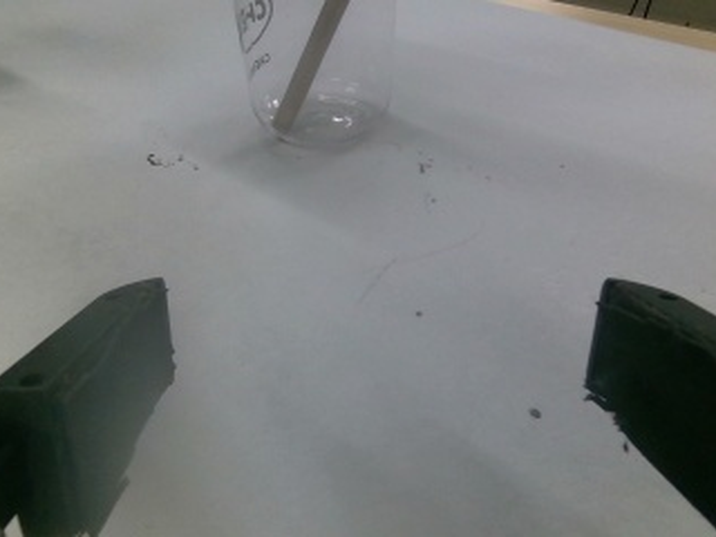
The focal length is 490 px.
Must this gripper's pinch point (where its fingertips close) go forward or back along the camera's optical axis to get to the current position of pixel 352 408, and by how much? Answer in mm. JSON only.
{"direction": "forward", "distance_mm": 29}

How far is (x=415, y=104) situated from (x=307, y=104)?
77mm

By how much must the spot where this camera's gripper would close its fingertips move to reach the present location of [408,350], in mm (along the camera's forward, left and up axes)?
(44, -13, -20)

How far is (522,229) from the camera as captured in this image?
200mm

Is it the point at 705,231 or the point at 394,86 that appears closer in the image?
the point at 705,231

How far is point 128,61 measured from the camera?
12.69 inches

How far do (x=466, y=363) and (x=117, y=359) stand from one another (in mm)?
110

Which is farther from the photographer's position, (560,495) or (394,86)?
(394,86)

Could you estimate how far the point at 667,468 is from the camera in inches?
3.12

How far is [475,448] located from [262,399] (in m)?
0.062

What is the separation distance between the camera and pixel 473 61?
1.056 ft

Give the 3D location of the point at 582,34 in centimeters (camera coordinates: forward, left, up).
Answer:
(35.6, -16.1, 16.9)

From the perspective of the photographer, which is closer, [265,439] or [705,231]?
[265,439]

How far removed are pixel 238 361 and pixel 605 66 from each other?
0.986 feet

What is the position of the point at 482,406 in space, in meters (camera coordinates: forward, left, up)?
(0.143, -0.036, -0.040)

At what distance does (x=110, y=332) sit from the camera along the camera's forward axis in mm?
70

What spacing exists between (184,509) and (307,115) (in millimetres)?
178

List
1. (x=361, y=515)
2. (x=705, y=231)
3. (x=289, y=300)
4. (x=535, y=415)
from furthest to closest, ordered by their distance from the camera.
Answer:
(x=705, y=231)
(x=289, y=300)
(x=535, y=415)
(x=361, y=515)

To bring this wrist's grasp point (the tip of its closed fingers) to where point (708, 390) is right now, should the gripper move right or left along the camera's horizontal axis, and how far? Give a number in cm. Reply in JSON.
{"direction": "right", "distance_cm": 4.6}

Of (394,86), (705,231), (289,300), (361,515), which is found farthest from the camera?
(394,86)

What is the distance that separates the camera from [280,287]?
17.6cm

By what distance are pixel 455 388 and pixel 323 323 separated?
0.048 meters

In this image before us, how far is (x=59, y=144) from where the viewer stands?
0.814 ft

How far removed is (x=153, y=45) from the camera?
1.130 feet

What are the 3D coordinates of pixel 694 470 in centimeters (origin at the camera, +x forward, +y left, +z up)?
(7.4, -5.0, -3.0)

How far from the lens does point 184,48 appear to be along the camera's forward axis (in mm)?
340

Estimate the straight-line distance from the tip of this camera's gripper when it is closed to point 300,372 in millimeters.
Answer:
51
